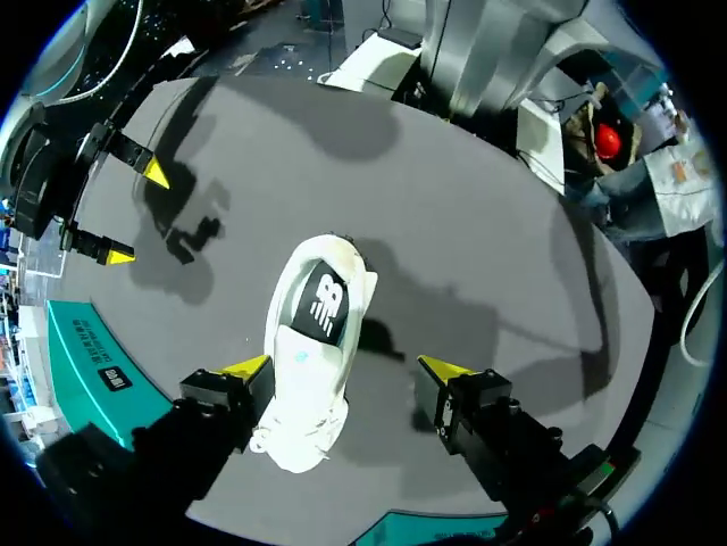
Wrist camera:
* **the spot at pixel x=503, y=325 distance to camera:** 11 in
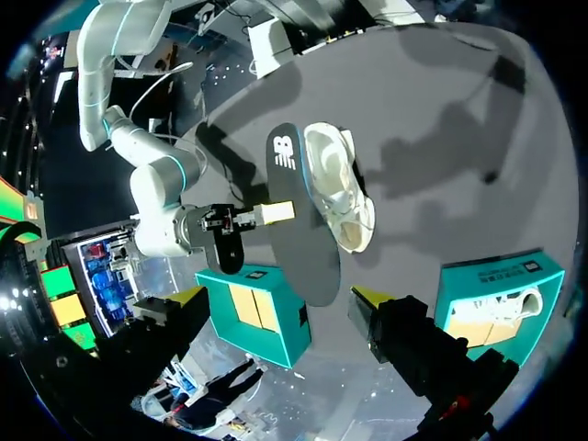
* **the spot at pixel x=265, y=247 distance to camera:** 24 in
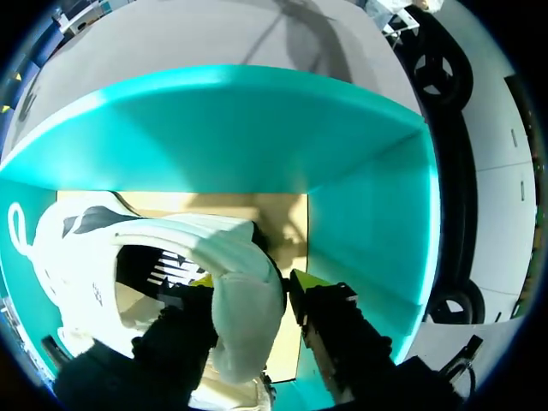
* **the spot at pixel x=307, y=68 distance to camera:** 8 in
